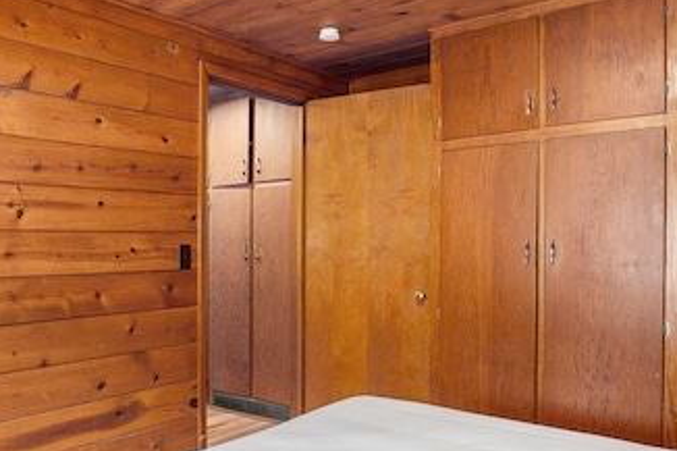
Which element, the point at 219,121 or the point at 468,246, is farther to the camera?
the point at 219,121

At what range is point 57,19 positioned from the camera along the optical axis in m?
2.54

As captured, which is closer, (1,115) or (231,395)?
(1,115)

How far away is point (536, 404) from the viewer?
2.73 m

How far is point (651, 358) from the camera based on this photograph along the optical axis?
246cm

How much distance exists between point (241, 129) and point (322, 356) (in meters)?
1.64

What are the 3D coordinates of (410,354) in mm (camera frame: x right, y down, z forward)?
(384, 702, 3299)

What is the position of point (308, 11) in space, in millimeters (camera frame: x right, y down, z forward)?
(-144, -993, 2900)

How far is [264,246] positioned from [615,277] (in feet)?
7.29

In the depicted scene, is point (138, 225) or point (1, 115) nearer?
point (1, 115)

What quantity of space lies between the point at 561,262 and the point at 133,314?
1921 mm

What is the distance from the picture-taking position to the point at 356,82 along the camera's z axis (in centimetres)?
412

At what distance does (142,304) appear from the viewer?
110 inches

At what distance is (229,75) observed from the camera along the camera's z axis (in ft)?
10.8

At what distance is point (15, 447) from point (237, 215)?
2.18 meters

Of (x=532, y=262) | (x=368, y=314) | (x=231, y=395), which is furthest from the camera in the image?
(x=231, y=395)

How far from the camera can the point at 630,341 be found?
8.24 feet

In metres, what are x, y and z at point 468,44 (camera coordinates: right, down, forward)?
(0.63, -0.87, 3.03)

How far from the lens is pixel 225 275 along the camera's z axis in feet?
14.0

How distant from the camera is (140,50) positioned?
285 centimetres

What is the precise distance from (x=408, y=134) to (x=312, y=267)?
39.0 inches

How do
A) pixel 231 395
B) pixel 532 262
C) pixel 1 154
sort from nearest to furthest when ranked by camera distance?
1. pixel 1 154
2. pixel 532 262
3. pixel 231 395

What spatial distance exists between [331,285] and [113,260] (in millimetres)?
1363
